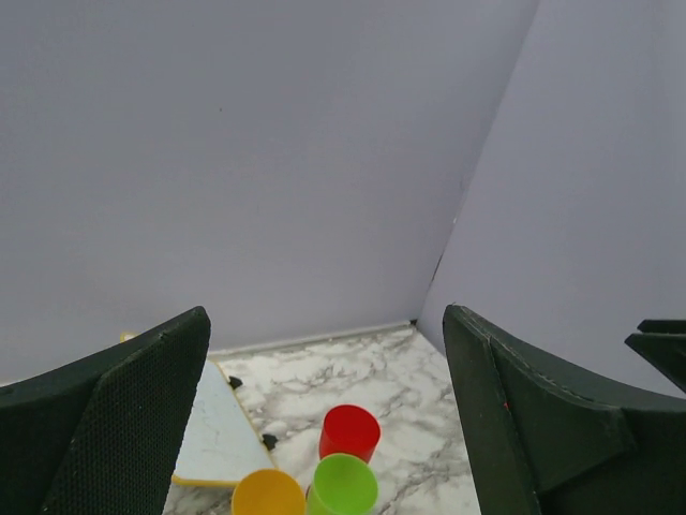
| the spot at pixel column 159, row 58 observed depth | 581 mm |
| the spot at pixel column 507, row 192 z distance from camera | 955 mm |
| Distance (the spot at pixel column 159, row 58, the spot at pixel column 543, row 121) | 734 mm |
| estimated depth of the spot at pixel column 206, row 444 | 581 mm |
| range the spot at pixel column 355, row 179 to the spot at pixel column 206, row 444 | 549 mm |
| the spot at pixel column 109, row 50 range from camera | 548 mm |
